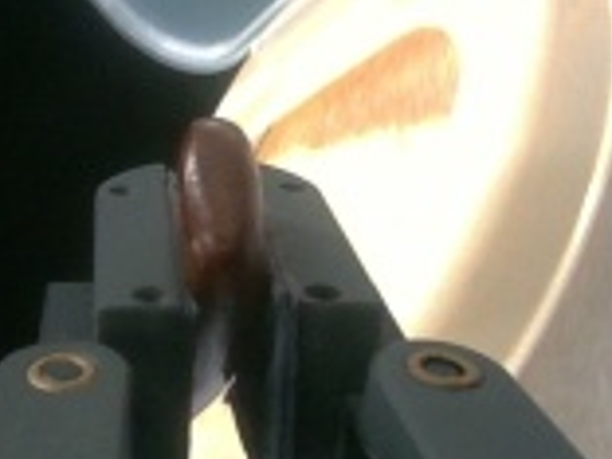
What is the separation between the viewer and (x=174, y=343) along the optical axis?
0.261 ft

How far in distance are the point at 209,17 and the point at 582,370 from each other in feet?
0.609

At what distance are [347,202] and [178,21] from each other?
111 mm

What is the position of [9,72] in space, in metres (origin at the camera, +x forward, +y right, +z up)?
(1.336, -0.485, 0.259)

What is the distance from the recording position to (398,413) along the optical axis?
7.0 centimetres

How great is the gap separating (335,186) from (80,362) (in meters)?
0.210

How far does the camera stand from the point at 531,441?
6.8cm

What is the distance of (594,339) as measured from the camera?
0.193m

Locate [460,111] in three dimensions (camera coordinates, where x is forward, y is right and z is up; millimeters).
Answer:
(191, 32, 25)

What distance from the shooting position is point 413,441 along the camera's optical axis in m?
0.067

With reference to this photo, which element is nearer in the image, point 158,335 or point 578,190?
point 158,335

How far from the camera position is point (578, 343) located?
0.192 m

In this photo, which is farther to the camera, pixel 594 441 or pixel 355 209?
pixel 355 209

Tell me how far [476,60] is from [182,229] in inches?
4.76

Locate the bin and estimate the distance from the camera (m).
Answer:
(551,307), 0.174 m

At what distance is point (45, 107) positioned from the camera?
53.49 inches

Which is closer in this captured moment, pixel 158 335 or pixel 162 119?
pixel 158 335

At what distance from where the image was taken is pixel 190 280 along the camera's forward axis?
0.288ft
